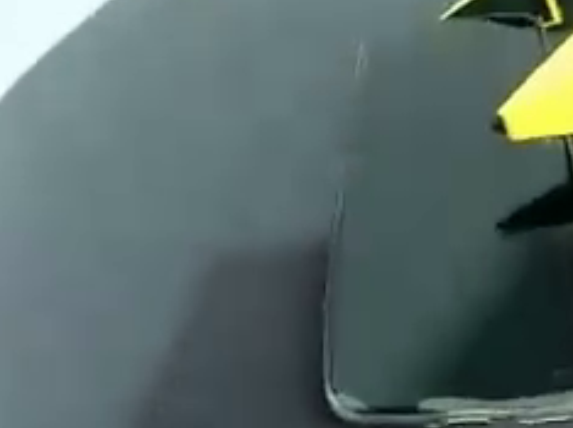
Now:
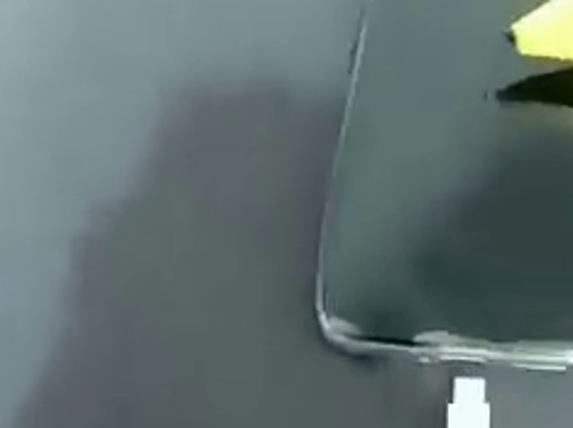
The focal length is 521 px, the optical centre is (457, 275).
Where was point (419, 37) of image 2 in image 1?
[399, 130]
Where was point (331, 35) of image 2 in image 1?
[319, 140]
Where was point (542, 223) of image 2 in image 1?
[533, 282]
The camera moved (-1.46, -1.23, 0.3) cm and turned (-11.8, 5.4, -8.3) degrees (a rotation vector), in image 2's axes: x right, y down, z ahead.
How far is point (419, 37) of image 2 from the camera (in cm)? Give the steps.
Same point in image 1: (399, 130)
Lens distortion: too large to triangulate
Estimated depth ≈ 16.8 cm
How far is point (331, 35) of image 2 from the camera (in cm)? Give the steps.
Same point in image 1: (319, 140)
Lens distortion: too large to triangulate
Estimated depth ≈ 16.7 cm
